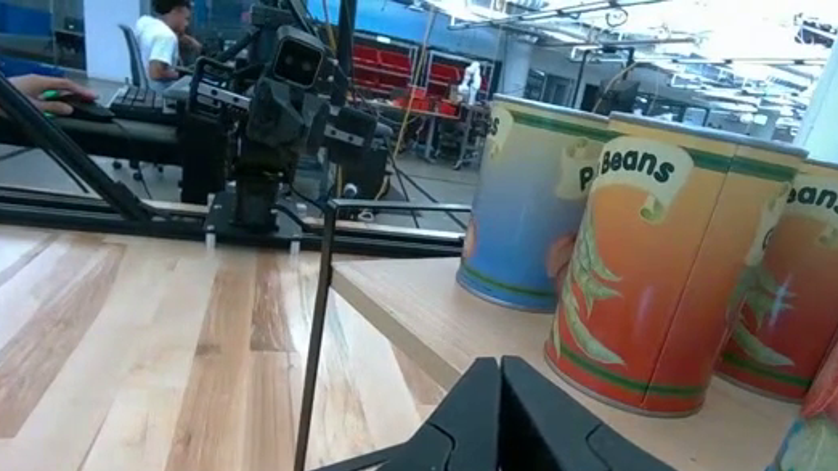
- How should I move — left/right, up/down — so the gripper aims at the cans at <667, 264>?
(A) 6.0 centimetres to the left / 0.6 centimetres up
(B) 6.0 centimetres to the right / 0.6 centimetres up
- B
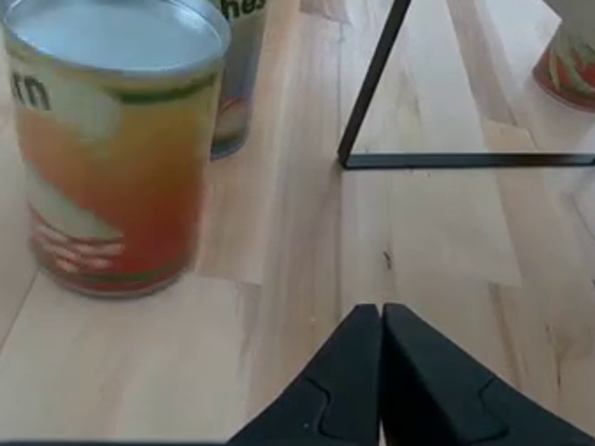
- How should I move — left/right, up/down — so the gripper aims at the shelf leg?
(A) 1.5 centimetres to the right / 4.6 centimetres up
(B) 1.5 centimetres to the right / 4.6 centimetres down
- A
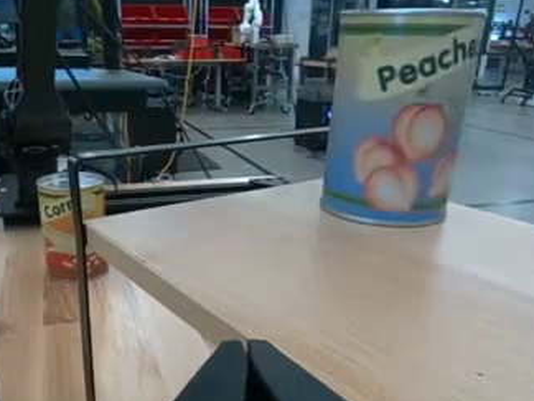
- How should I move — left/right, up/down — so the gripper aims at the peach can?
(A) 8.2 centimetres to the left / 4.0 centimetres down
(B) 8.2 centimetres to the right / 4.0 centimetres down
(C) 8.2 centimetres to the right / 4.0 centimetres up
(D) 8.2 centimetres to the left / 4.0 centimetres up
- C
